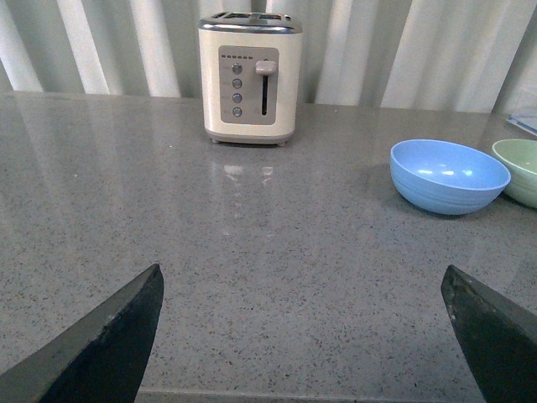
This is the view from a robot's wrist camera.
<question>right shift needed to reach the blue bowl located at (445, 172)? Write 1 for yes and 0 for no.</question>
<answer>1</answer>
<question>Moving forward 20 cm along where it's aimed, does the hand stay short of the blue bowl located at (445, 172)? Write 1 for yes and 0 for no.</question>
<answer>1</answer>
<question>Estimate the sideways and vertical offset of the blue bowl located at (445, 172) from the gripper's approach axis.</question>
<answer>right by 22.5 cm; down by 11.2 cm</answer>
